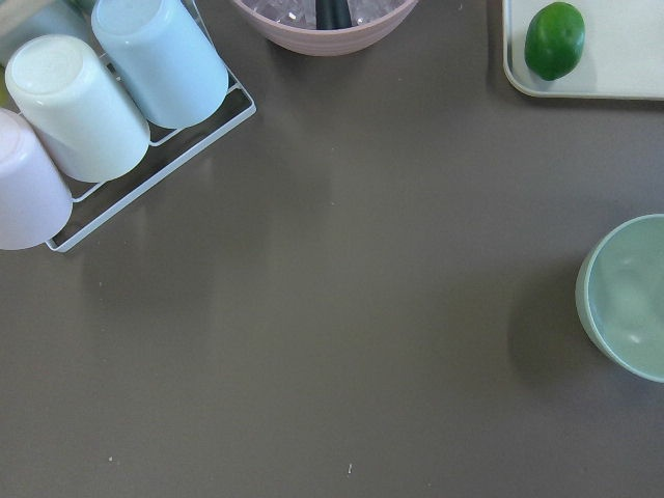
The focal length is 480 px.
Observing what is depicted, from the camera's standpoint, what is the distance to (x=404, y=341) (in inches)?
16.90

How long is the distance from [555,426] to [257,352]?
26.8 cm

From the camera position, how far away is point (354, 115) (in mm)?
459

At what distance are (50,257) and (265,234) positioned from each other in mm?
197

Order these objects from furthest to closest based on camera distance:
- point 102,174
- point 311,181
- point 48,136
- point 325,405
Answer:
point 311,181 → point 325,405 → point 102,174 → point 48,136

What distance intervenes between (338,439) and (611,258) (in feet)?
0.952

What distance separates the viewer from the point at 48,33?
1.124ft

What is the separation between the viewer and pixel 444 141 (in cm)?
45.5

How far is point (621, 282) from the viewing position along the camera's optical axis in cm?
43.4

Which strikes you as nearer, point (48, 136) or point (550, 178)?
point (48, 136)

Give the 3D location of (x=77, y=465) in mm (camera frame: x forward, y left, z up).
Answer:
(415, 220, -184)

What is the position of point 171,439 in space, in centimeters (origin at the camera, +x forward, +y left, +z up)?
(41.8, 13.9, -16.3)

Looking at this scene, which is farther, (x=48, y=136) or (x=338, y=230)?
(x=338, y=230)

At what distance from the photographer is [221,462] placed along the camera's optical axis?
0.415 meters

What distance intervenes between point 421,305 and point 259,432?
0.591ft

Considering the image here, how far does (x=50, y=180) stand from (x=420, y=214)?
0.299 metres

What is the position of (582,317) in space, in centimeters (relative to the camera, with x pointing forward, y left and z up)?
(40.2, -20.9, -5.5)

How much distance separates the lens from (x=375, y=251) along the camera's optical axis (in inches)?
17.36

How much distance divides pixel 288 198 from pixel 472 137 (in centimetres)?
18.2

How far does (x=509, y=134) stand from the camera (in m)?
0.456

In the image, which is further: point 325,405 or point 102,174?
point 325,405

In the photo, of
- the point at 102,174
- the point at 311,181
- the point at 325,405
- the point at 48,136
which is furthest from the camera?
the point at 311,181

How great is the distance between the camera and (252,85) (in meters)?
0.463
